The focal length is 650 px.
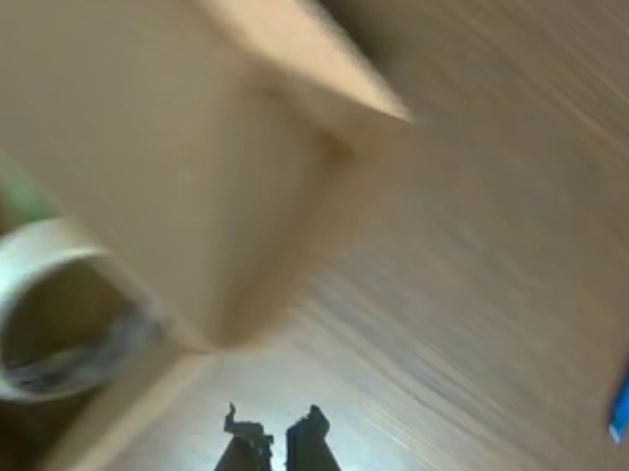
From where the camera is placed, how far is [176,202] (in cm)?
25.3

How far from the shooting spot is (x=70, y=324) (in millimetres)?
336

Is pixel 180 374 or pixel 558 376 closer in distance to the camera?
pixel 180 374

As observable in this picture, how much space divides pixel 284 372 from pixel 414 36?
0.194 meters

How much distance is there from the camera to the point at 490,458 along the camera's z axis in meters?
0.394

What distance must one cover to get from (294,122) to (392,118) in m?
0.050

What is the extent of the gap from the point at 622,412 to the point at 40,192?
35.4 cm

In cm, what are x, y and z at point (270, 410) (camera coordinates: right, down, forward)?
(-2.5, 9.8, 36.7)

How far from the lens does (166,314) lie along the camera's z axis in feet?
0.780

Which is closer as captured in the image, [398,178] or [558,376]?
[398,178]

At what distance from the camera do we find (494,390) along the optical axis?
38.5cm

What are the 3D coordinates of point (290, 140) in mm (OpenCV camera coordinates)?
(-12, -47, 318)

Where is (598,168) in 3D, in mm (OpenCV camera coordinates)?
(156, -37, 365)

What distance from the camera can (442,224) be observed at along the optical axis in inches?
14.14

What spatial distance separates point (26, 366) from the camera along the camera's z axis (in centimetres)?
31.7

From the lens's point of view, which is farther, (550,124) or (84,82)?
(550,124)

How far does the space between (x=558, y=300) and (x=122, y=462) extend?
263 millimetres

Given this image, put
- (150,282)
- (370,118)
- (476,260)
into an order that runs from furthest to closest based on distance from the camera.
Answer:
(476,260) > (370,118) > (150,282)

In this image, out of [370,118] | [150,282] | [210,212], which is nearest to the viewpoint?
[150,282]

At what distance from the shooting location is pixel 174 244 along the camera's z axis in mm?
246

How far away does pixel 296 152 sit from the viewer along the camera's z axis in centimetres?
31.9

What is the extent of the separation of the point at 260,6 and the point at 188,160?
3.46 inches

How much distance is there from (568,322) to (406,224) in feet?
0.376
